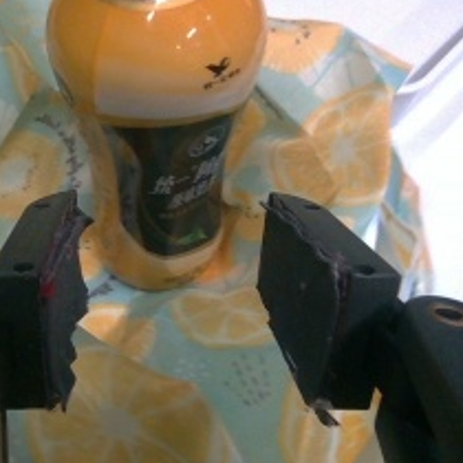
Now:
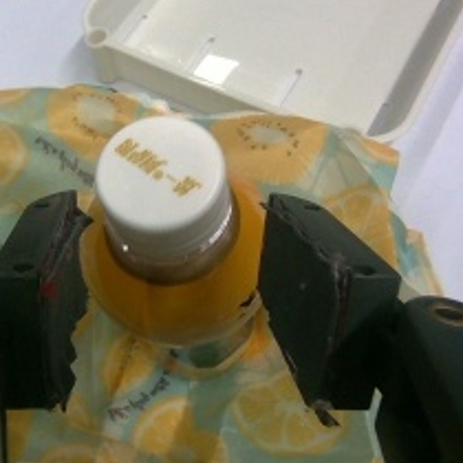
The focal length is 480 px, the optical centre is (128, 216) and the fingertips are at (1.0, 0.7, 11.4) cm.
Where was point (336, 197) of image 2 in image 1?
[337, 99]
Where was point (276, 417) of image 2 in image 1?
[218, 315]
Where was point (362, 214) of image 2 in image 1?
[361, 113]
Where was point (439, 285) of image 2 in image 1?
[429, 255]
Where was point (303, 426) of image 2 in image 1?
[245, 321]
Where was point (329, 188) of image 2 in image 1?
[332, 89]
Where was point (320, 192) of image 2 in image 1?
[321, 92]
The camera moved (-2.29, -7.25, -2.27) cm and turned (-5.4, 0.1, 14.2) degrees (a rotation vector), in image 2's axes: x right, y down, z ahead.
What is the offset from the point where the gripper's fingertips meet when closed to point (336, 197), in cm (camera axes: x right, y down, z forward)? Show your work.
In image 1: (337, 99)
Lens distortion: small
Without the rotation = (337, 99) rotated by (5.4, -0.1, -14.2) degrees = (301, 0)
Parallax in y = 0 - 197 = -197 px
Pixels from centre = 0 - 216 = -216 px
Depth = (focal length * move down - pixels from centre * move ahead) / parallax = (480 * (-7.25) - (-216) * (-2.27)) / (-197) = (-3480 - 490.32) / (-197) = -3970.32 / (-197) = 20.2 cm
Right of the camera = (x - centre x) * depth / focal length = (336 - 128) * 20.2 / 480 = 8.8 cm
Down from the camera = (y - centre y) * depth / focal length = (197 - 216) * 20.2 / 480 = -0.8 cm
Offset = (right, down, depth) - fingertips = (8.8, -0.8, 20.2) - (1.0, 0.7, 11.4) = (7.8, -1.5, 8.8) cm
Between the fingers? no
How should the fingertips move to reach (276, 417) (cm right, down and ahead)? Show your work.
In image 1: (218, 315)
Lens distortion: small
Without the rotation = (218, 315) rotated by (5.4, -0.1, -14.2) degrees = (232, 245)
Parallax in y = 245 - 417 = -172 px
Pixels from centre = 245 - 216 = 29 px
Depth = (focal length * move down - pixels from centre * move ahead) / parallax = (480 * (-7.25) - 29 * (-2.27)) / (-172) = (-3480 - (-65.83)) / (-172) = -3414.17 / (-172) = 19.8 cm
Right of the camera = (x - centre x) * depth / focal length = (276 - 128) * 19.8 / 480 = 6.1 cm
Down from the camera = (y - centre y) * depth / focal length = (417 - 216) * 19.8 / 480 = 8.3 cm
Offset = (right, down, depth) - fingertips = (6.1, 8.3, 19.8) - (1.0, 0.7, 11.4) = (5.1, 7.6, 8.4) cm
Between the fingers? no
